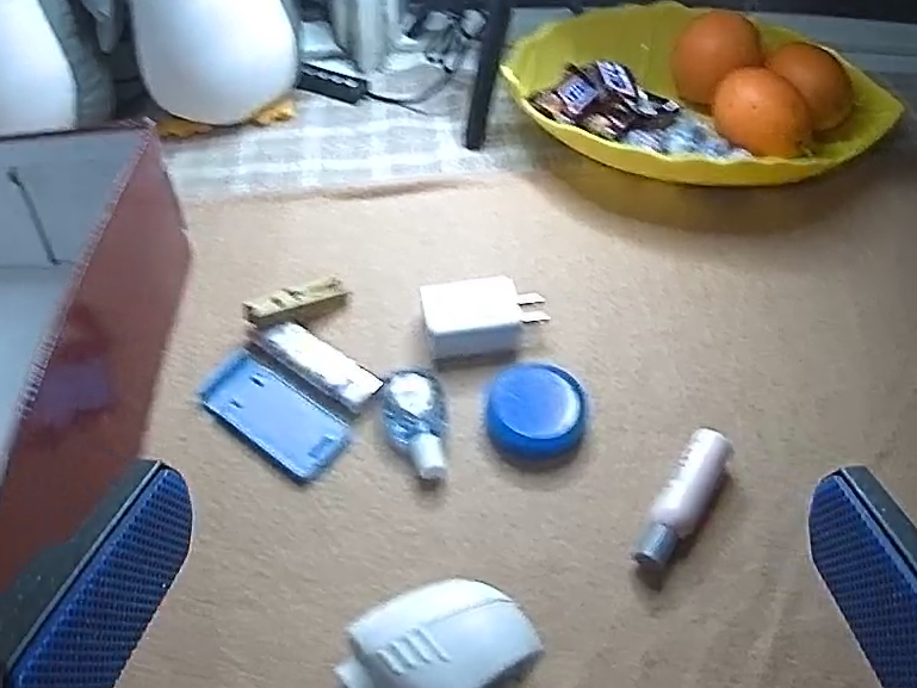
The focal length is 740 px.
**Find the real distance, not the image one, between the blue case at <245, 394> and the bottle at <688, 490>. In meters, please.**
Somewhere around 0.221 meters.

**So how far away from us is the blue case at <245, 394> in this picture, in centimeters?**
35.5 centimeters or so.

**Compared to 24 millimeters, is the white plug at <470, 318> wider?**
yes

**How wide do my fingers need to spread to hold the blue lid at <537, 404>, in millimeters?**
roughly 48 millimeters

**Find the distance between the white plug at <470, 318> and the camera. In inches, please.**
Close to 14.8 inches.

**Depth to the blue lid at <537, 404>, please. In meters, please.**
0.349 meters or so.

